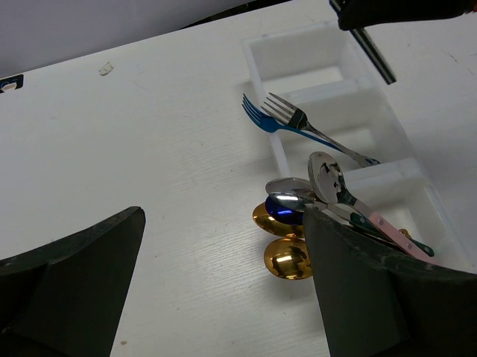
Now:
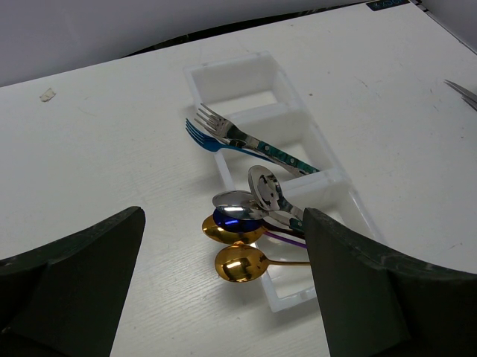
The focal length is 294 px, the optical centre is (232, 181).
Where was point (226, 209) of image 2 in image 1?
[279, 197]
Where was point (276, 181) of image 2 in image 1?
[339, 170]
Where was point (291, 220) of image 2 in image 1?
[352, 215]
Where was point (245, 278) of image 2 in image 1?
[296, 275]
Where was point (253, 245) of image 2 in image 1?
hidden
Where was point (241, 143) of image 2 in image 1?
[301, 124]
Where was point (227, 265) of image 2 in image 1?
[277, 259]
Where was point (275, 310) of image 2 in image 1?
hidden
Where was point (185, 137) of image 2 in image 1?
[239, 116]
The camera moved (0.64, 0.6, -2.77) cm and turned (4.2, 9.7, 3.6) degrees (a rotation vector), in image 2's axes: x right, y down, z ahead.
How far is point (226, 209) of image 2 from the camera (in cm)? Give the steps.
Same point in image 1: (279, 197)
Lens distortion: small
With the camera's turn undone = (279, 197) rotated by (-4.2, -9.7, -3.6) degrees = (231, 217)
Parallax in y = 217 - 209 = 8 px, too small to triangulate
Depth ≈ 31.4 cm
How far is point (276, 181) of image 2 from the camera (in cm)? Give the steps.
Same point in image 1: (339, 170)
Lens distortion: small
With the camera's turn undone = (339, 170) rotated by (-4.2, -9.7, -3.6) degrees = (285, 187)
Parallax in x = 285 - 276 = 9 px, too small to triangulate
Depth ≈ 32.6 cm
